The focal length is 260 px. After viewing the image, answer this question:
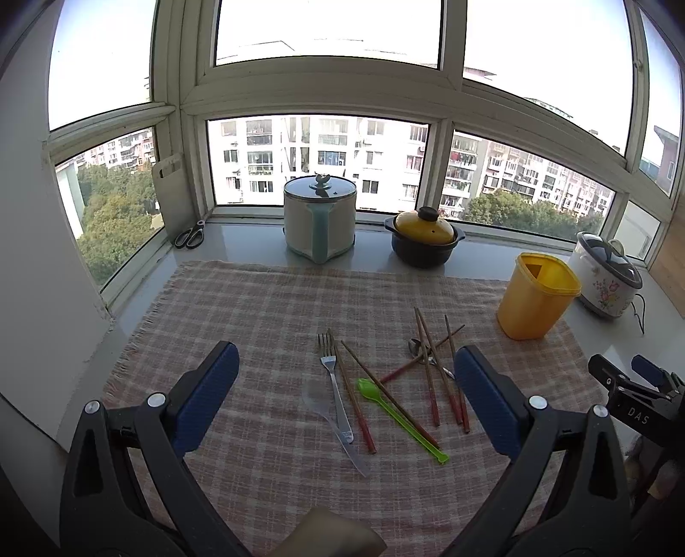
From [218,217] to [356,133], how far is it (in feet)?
1.58

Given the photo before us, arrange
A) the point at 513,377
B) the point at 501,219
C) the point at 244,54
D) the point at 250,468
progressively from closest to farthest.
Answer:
the point at 250,468 → the point at 513,377 → the point at 244,54 → the point at 501,219

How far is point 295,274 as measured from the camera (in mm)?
549

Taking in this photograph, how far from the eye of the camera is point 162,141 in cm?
52.9

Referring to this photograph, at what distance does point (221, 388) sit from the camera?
8.8 centimetres

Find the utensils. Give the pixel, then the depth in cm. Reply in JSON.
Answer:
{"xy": [385, 390], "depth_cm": 33.8}

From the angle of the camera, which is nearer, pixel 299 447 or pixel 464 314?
pixel 299 447

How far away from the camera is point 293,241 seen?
23.26 inches

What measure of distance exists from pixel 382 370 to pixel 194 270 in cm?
45.8

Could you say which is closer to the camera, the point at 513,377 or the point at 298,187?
the point at 513,377

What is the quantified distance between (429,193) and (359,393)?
1.824 feet

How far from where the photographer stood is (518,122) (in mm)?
503

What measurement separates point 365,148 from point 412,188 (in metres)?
0.18

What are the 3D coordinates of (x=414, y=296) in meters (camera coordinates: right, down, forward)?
(0.141, 0.053, 0.515)

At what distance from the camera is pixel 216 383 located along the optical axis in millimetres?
86

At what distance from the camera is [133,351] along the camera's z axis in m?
0.34

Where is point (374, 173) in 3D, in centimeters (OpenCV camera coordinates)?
(8.6, -27.1, 70.1)

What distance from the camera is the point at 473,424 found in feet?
0.97
